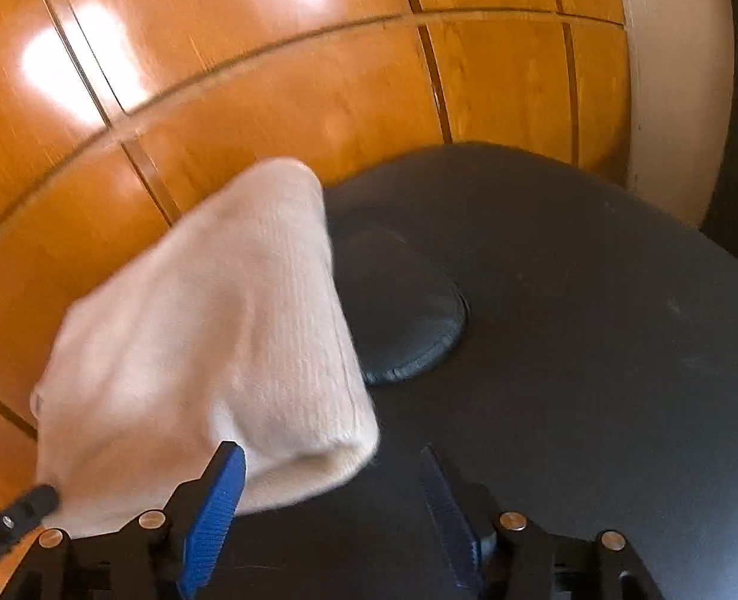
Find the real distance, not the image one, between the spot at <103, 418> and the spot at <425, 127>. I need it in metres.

roughly 0.534 metres

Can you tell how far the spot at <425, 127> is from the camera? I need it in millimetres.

roughly 509 millimetres

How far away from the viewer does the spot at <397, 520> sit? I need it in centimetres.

roughly 14.3 centimetres

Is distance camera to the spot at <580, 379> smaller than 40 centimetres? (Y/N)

Y

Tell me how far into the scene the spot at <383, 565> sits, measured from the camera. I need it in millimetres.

roughly 127 millimetres

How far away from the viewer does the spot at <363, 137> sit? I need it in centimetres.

roughly 47.0 centimetres

